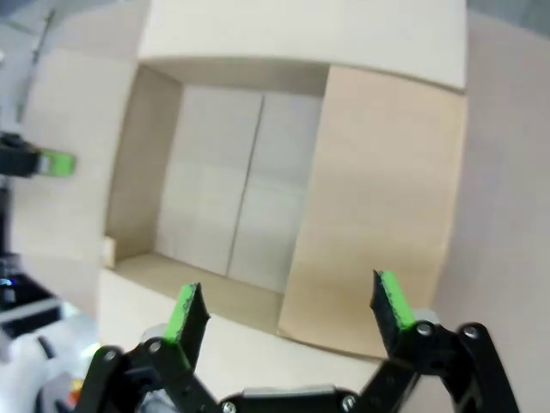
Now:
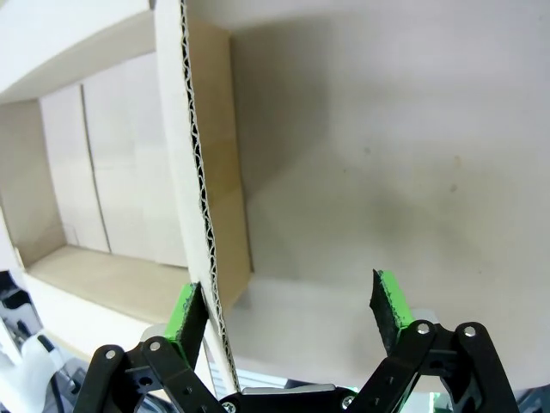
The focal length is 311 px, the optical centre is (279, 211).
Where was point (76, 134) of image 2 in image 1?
[235, 142]
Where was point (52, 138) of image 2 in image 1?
[188, 131]
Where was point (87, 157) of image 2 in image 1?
[243, 171]
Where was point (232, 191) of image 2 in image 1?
hidden
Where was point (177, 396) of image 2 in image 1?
on the gripper
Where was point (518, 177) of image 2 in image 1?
out of view
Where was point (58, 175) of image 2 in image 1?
[178, 172]
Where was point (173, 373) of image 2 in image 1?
on the gripper
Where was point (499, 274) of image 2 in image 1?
out of view
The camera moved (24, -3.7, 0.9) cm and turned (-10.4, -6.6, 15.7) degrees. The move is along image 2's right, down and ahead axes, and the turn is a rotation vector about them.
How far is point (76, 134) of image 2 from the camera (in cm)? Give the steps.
Same point in image 1: (235, 142)
Lens distortion: too large to triangulate
Depth: about 36.4 cm
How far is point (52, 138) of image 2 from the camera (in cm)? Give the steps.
Same point in image 1: (188, 131)
Lens distortion: too large to triangulate
Depth: about 38.6 cm
